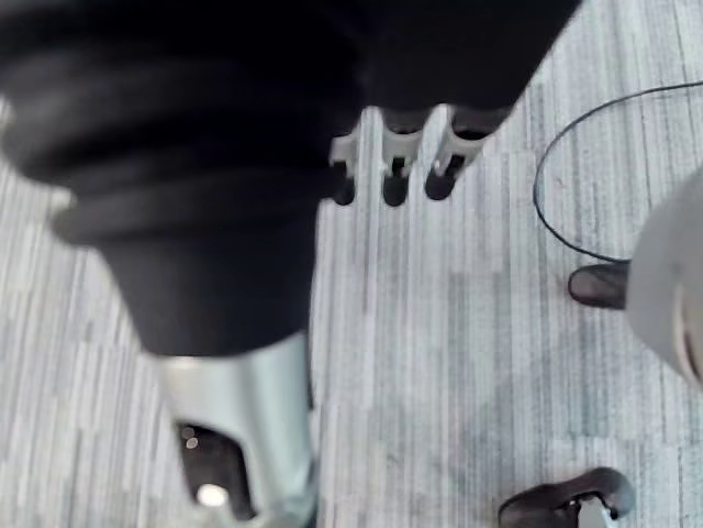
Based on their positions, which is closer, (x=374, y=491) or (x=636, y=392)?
(x=636, y=392)

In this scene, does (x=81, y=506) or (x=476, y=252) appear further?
(x=81, y=506)

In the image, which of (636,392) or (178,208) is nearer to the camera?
(178,208)

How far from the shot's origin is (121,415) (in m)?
0.785

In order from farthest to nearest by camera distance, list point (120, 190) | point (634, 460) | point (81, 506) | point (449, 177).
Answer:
1. point (81, 506)
2. point (634, 460)
3. point (449, 177)
4. point (120, 190)

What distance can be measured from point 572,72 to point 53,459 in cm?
144.8

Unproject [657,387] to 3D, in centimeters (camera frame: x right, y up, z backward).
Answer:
(43.8, -15.4, -45.2)

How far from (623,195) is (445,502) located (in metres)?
0.553

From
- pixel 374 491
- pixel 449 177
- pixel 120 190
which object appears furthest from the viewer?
pixel 374 491

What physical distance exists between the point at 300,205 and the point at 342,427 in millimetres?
624

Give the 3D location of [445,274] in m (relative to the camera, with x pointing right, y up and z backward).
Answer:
(0.180, 0.005, -0.576)

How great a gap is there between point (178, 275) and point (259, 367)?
0.74 inches

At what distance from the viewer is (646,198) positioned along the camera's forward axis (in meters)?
0.490

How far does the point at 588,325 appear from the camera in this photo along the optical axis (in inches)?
19.43

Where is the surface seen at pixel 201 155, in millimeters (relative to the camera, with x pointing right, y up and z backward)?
(-18, 16, -43)

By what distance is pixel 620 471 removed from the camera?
17.86 inches

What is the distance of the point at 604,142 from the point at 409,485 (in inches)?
25.20

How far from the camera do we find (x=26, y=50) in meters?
0.034

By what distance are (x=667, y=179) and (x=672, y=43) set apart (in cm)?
23.8

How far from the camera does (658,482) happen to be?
43.5 centimetres

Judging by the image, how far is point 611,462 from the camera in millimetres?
459

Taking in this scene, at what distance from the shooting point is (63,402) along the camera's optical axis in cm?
86.7

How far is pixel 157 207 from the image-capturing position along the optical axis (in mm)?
44
